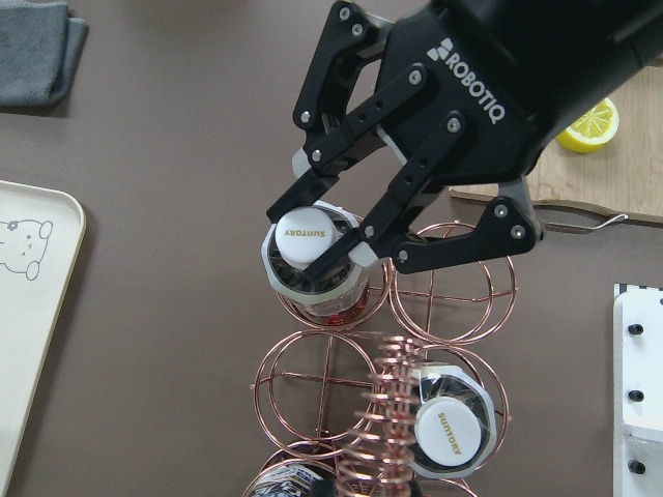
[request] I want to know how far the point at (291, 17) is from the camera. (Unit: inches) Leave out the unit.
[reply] 21
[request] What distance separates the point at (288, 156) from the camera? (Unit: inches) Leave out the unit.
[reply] 19
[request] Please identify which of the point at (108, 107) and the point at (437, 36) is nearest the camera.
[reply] point at (437, 36)
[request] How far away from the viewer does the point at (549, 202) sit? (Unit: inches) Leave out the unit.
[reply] 19
